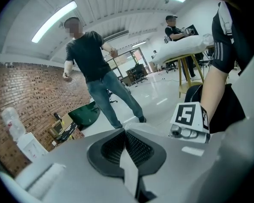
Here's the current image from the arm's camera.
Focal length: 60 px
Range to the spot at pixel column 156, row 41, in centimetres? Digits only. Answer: 368
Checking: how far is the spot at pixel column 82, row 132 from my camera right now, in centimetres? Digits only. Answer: 163
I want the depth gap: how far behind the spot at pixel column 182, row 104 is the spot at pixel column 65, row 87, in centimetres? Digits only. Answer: 169
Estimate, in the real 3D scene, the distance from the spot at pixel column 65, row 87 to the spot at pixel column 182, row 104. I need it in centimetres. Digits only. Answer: 304
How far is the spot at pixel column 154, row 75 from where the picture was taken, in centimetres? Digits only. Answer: 396
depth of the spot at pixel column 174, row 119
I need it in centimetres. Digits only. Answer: 16
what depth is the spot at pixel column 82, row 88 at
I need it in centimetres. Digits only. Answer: 299
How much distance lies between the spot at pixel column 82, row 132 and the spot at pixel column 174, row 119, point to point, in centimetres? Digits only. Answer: 226
